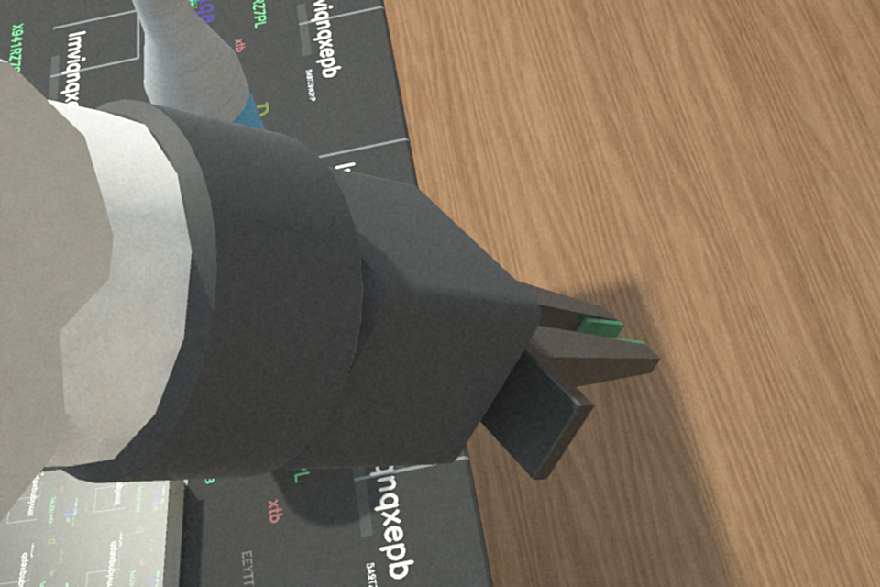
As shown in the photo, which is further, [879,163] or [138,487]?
[879,163]

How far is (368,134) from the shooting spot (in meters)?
0.865

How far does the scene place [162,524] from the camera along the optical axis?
26.29 inches

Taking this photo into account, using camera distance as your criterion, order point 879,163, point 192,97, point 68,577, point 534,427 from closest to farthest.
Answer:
1. point 534,427
2. point 68,577
3. point 192,97
4. point 879,163

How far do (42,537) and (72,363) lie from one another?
0.528 metres

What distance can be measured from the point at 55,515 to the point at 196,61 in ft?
0.905

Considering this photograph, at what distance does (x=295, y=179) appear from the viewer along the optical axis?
0.225 meters

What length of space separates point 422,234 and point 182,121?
70 mm

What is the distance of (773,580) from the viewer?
50.65 inches

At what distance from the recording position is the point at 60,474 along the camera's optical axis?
696mm

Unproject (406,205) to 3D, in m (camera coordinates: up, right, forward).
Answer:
(0.021, -0.008, 0.281)

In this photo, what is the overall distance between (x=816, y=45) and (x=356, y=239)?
1.645 m

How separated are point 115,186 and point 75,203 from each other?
19 mm

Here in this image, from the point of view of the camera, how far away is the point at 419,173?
169.2cm

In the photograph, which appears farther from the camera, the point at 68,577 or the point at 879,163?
the point at 879,163

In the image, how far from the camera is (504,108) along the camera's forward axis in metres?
1.742

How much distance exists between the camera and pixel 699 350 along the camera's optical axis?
4.800 feet

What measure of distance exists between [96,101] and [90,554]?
0.403 m

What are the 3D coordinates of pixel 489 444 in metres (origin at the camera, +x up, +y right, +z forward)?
(-0.183, 0.061, 1.428)

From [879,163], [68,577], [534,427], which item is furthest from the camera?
[879,163]

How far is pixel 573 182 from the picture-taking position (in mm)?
1645

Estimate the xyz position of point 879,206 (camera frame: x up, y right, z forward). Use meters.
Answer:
(0.114, 0.579, 1.551)

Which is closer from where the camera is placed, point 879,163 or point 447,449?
point 447,449
